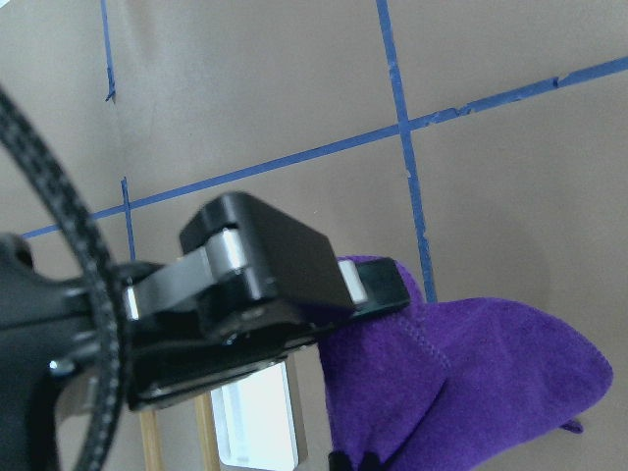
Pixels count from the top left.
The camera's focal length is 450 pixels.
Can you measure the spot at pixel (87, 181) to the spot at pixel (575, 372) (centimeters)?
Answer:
Looks like 65.7 cm.
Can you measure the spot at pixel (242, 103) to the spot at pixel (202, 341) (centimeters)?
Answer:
Looks like 44.3 cm.
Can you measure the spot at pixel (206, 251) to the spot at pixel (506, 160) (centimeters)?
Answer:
Looks like 34.6 cm.
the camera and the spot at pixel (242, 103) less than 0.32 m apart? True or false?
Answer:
false
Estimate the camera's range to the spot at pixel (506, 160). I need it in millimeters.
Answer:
It's roughly 385 mm from the lens.
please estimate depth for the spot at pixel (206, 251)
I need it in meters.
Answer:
The camera is 0.102 m from the spot at pixel (206, 251).
